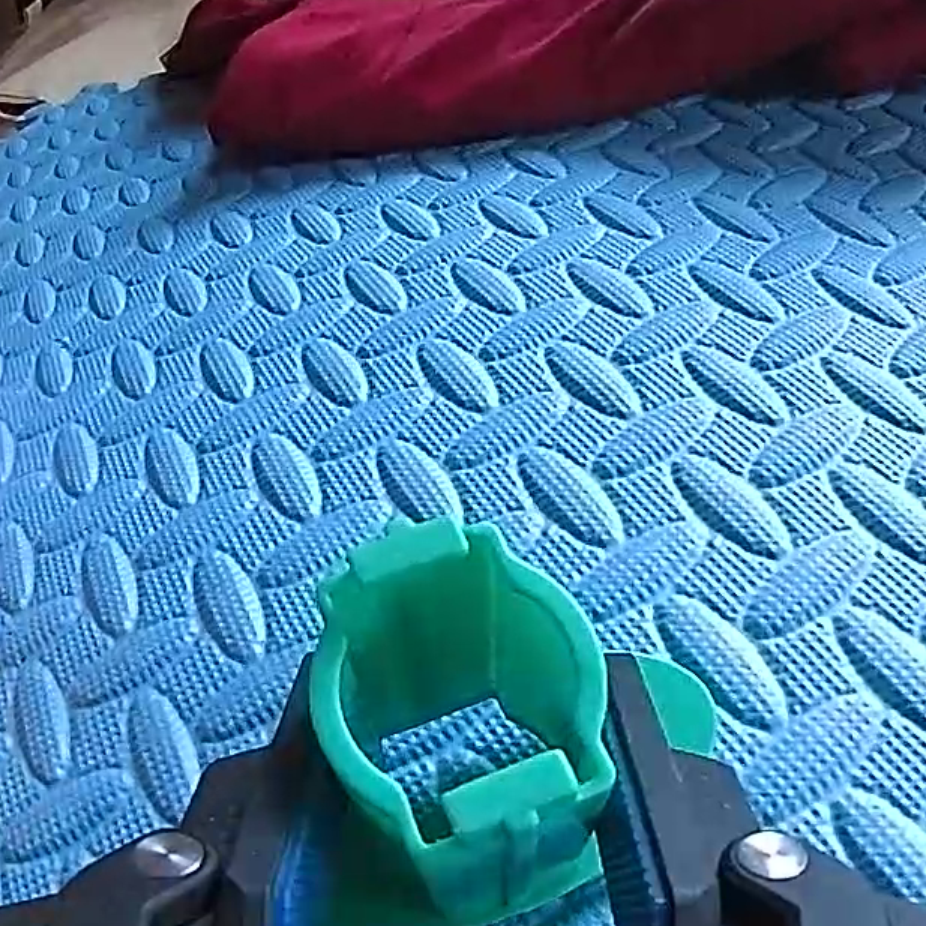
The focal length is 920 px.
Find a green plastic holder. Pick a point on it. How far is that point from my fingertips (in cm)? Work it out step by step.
Where the fingertips would meet: pixel (472, 688), depth ≈ 12.9 cm
Green plastic holder: pixel (431, 622), depth ≈ 10.6 cm
Forward = object depth - fingertip depth = 10.6 - 12.9 = -2.3 cm
Right of the fingertips ≈ -0.5 cm
Down from the fingertips ≈ -1.5 cm
Distance = √(forward² + right² + down²) = √((-2.3)² + (-0.5)² + (-1.5)²) = 2.8 cm
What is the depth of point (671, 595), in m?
0.16
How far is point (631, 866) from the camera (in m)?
0.08
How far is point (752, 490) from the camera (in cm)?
17.3
